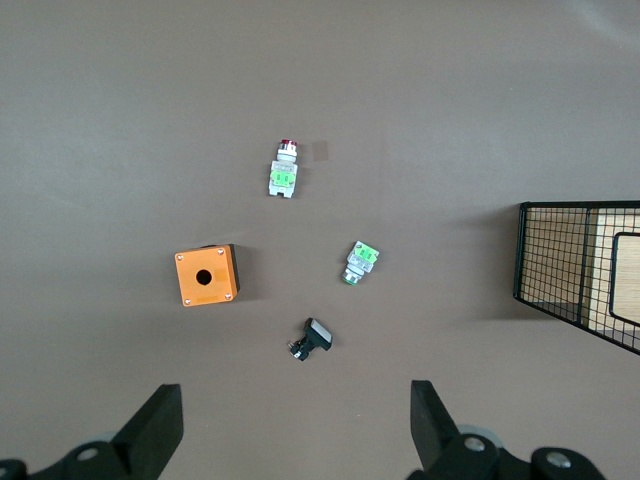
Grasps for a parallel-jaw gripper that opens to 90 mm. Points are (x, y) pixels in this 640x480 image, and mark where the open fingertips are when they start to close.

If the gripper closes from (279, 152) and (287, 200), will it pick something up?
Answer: No

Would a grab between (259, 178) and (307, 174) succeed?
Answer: Yes

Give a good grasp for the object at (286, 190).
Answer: [[266, 167], [303, 172]]

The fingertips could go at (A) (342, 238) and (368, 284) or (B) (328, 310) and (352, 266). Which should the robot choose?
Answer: A

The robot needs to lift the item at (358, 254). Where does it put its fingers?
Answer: [[341, 255], [374, 270]]

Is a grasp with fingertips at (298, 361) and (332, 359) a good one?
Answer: No

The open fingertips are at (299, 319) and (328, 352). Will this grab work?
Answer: Yes

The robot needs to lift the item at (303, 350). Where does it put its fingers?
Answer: [[295, 362], [331, 326]]

